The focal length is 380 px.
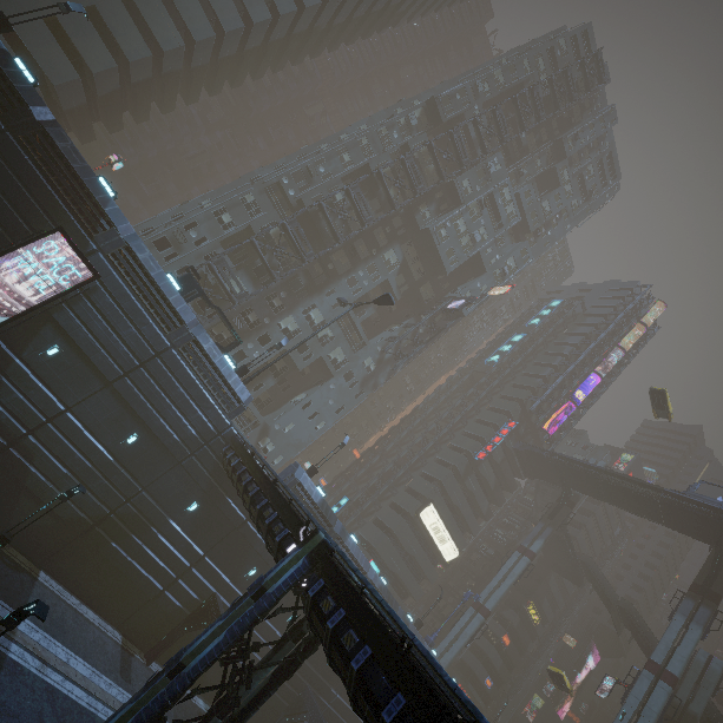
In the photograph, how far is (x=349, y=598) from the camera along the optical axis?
10198 millimetres

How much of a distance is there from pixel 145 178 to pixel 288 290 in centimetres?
3863

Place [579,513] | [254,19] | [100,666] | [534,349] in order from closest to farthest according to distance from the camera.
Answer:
[100,666], [254,19], [534,349], [579,513]

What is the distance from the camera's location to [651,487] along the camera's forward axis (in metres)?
40.9

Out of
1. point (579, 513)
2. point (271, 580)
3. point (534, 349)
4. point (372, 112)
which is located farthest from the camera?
point (372, 112)

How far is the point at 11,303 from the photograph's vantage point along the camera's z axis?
59.0ft

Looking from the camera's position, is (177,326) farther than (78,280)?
Yes

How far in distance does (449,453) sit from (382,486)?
1082 centimetres

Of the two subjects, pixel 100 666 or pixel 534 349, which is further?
pixel 534 349

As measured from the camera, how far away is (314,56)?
162ft

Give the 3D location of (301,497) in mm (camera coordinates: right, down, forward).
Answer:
(-4438, 9996, 27463)

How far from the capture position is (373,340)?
156ft

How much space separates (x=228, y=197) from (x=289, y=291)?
10.3 metres

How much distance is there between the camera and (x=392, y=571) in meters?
48.7

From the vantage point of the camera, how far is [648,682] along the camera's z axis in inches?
1293

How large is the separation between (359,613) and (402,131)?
48.2 m

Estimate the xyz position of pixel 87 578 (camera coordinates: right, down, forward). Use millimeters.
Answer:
(-15385, 12215, 20707)

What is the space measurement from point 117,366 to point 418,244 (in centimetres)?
3647

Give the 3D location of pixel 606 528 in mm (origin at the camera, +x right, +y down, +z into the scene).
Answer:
(45278, 31046, 70014)

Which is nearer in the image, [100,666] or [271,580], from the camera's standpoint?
[271,580]

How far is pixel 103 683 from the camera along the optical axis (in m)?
17.9

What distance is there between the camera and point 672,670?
1291 inches

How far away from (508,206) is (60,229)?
48.5m
